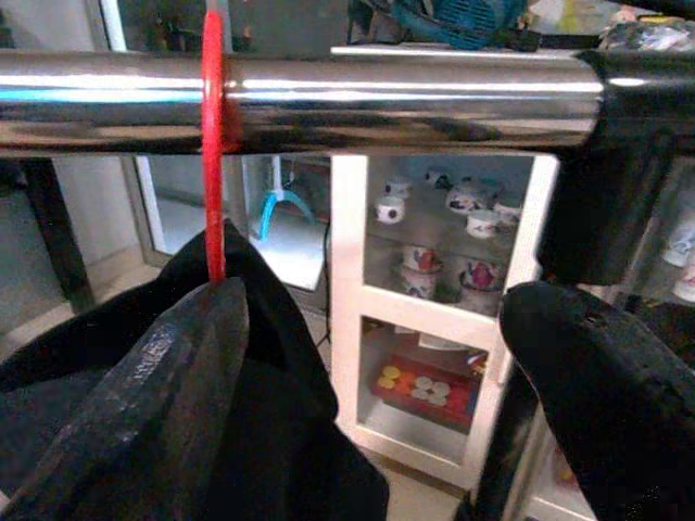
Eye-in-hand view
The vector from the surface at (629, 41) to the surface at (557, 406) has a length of 64.3 cm.
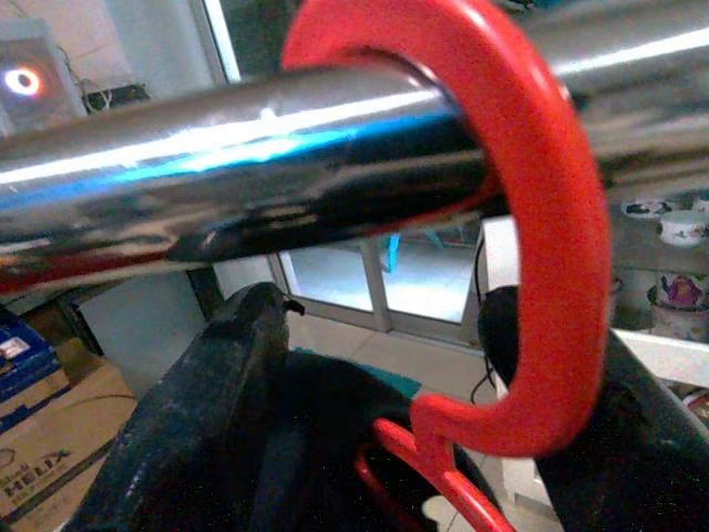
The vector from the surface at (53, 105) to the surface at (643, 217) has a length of 111.6 cm.
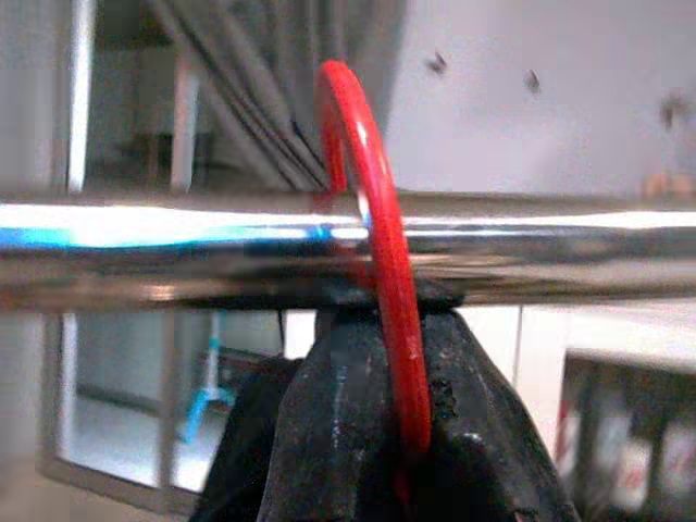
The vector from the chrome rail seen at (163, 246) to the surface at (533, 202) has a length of 7.3 cm.
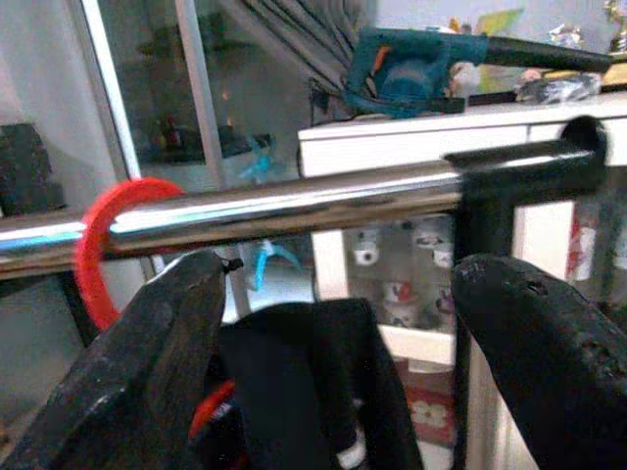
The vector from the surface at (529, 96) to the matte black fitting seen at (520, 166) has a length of 60.3 cm.
